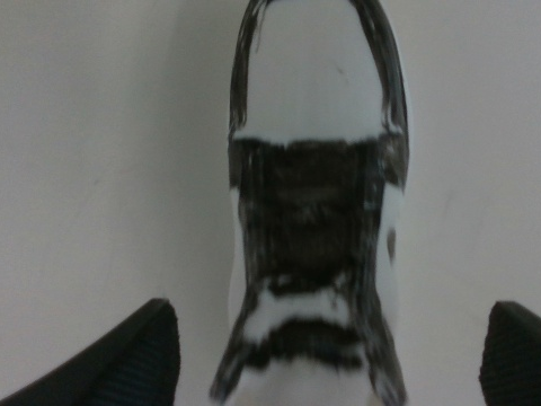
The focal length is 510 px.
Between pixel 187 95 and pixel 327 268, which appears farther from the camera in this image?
pixel 187 95

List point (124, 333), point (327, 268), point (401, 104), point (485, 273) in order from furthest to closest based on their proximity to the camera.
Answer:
point (485, 273) → point (401, 104) → point (327, 268) → point (124, 333)

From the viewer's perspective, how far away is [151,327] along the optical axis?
0.103 m

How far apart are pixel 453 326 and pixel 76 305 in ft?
0.438

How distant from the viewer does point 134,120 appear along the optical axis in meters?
0.172

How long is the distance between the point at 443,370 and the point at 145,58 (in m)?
0.146

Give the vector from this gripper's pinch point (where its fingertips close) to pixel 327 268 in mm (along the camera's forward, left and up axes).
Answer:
(8, 0, 15)

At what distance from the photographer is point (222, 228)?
0.578ft

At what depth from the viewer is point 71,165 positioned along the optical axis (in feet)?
0.584

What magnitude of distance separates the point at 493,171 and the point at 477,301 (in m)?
0.045

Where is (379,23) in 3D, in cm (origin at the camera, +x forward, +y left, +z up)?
(13.8, -3.0, 4.9)

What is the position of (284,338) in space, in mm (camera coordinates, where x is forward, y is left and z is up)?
(125, -3, -33)

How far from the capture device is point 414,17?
15.5 cm

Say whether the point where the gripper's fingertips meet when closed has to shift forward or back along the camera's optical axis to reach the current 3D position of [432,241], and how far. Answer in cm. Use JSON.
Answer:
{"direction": "forward", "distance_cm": 5.0}

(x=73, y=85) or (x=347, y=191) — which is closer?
(x=347, y=191)

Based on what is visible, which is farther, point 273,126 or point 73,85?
point 73,85

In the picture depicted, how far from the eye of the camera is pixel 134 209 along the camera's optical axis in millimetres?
178

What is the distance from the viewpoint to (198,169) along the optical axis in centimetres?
17.3

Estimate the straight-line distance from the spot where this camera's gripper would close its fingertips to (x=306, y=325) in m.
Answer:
0.008

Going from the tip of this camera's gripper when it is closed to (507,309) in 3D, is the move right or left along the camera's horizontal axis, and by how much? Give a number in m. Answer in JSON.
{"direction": "right", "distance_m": 0.037}

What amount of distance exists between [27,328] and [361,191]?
137 mm

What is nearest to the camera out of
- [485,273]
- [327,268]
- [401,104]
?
[327,268]

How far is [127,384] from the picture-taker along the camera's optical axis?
0.092m

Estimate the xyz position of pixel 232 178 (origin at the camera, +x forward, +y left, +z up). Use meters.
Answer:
(0.143, 0.010, 0.007)

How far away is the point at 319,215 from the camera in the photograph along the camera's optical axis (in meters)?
0.128

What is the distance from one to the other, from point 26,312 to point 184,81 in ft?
0.336

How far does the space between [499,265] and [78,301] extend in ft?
0.483
